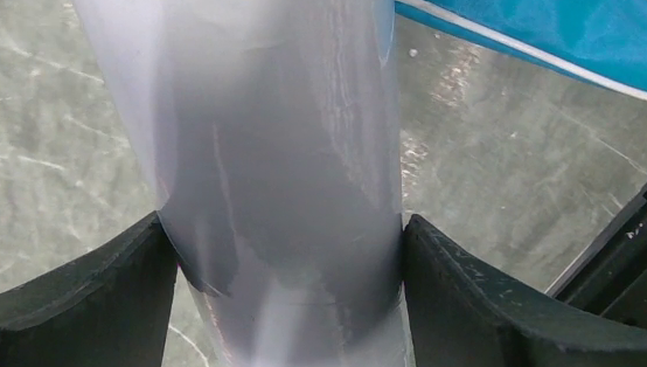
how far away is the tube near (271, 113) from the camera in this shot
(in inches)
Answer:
3.5in
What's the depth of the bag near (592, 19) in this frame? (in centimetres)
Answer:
16.8cm
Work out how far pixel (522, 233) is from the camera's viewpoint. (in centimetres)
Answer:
23.0cm
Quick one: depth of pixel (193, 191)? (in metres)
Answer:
0.100m
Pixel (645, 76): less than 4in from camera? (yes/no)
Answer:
no
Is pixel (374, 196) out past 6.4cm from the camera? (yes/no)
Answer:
yes
